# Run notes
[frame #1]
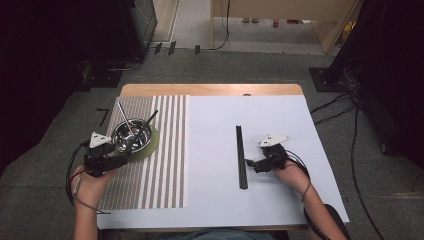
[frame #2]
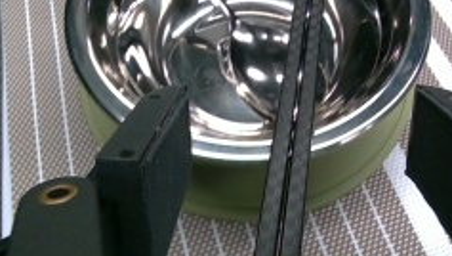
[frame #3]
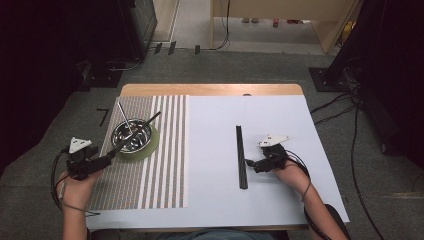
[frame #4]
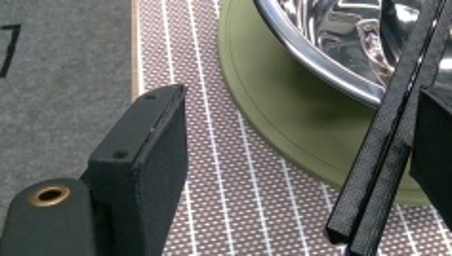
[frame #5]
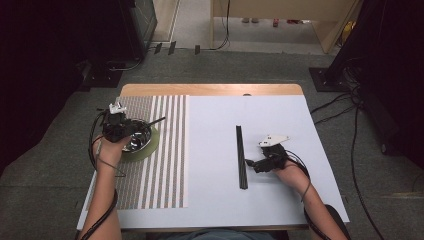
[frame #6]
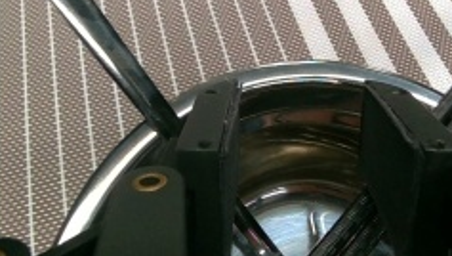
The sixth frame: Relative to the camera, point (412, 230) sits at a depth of 0.07m.
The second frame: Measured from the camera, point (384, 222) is 0.17m away.
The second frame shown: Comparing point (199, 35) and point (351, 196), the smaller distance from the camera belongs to point (351, 196).
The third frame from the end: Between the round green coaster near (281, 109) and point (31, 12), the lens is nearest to the round green coaster near (281, 109).
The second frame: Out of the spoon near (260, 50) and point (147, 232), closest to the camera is point (147, 232).
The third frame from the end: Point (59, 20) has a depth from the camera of 1.09m.
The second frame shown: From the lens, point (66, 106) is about 0.20m away.
